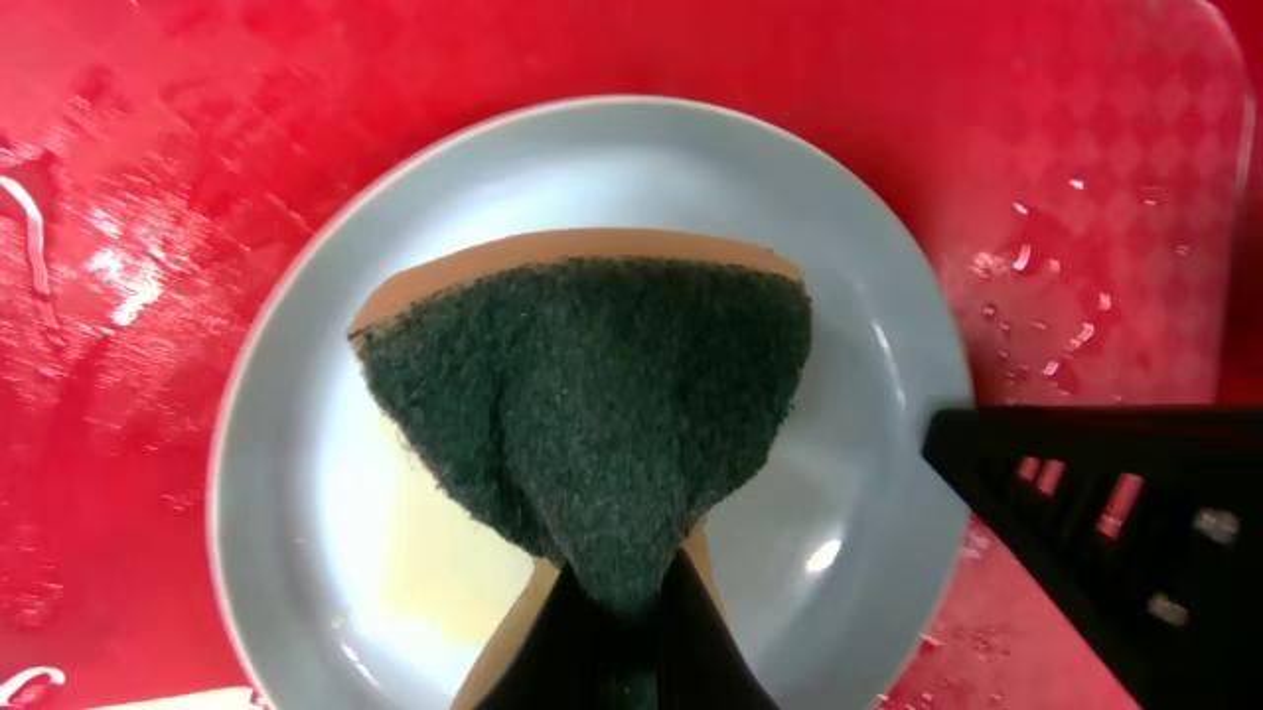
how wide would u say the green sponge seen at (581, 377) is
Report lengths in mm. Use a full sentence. The estimated width of the green sponge seen at (581, 377) is 41 mm.
